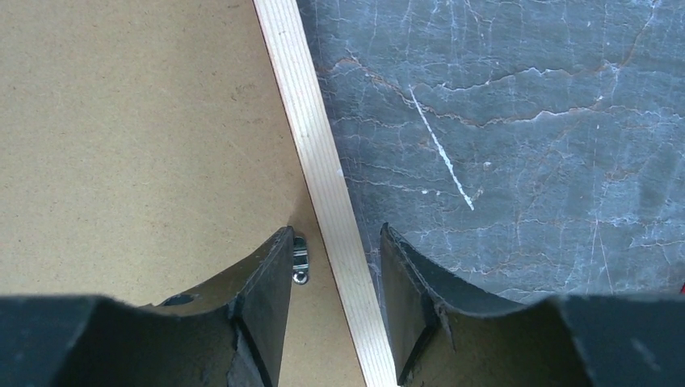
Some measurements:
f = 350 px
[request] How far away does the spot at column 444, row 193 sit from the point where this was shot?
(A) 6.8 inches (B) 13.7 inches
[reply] (A) 6.8 inches
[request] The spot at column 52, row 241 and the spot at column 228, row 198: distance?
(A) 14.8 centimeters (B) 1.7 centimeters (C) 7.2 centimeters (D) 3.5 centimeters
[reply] (C) 7.2 centimeters
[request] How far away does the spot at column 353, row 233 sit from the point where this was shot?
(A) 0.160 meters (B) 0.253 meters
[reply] (A) 0.160 meters
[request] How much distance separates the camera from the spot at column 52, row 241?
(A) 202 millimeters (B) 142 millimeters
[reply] (B) 142 millimeters
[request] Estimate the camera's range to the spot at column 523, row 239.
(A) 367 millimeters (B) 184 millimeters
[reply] (B) 184 millimeters
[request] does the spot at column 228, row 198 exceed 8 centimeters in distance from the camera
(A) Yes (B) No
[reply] (A) Yes
